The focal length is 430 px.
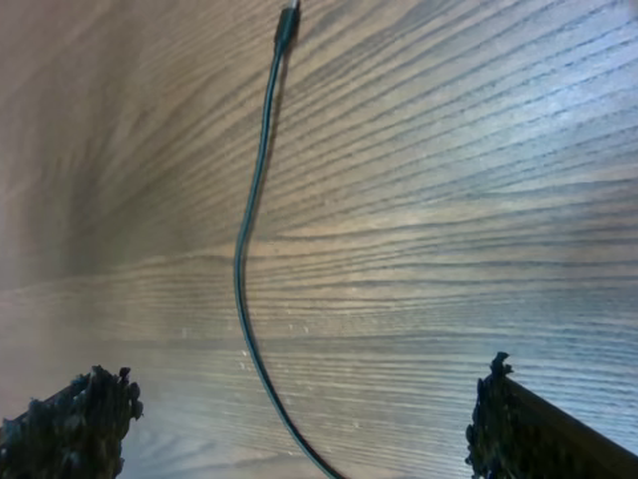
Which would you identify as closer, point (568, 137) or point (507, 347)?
point (568, 137)

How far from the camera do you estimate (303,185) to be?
0.276 meters

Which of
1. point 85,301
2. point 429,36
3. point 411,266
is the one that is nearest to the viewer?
point 429,36

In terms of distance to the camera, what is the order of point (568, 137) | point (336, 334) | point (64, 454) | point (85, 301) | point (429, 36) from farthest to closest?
point (85, 301)
point (336, 334)
point (429, 36)
point (568, 137)
point (64, 454)

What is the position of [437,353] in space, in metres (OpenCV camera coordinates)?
(0.067, 0.064, 0.247)

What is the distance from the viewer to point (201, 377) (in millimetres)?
359

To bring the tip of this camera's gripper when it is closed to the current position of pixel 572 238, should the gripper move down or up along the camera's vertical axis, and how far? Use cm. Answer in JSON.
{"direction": "up", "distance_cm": 3.5}

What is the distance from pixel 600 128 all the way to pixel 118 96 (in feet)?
1.135

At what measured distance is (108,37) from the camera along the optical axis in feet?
1.167

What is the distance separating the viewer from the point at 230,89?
0.295 meters

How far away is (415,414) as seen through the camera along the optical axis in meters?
0.260

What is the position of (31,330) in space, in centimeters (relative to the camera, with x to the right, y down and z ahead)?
(-35.6, 11.3, 51.9)

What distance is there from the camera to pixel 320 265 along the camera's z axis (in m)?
0.279

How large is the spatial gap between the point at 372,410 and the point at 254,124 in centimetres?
20.2

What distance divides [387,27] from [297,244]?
0.139m

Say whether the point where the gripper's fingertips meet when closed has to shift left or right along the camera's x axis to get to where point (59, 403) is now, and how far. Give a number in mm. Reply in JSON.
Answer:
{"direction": "left", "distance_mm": 41}

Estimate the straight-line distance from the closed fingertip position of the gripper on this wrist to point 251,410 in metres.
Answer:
0.263

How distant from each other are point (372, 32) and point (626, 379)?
0.699 feet

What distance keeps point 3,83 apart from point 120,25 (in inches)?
8.72

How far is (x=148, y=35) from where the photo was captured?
329 mm

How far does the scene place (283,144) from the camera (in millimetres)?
279

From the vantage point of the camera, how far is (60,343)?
0.484m

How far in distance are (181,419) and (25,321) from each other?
0.940 ft

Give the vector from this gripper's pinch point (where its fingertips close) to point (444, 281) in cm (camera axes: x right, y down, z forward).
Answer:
(7.2, -1.2, 14.3)

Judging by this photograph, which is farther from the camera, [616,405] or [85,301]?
[85,301]

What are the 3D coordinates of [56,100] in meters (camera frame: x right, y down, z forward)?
(-0.257, -0.136, 0.410)

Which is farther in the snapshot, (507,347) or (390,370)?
(390,370)
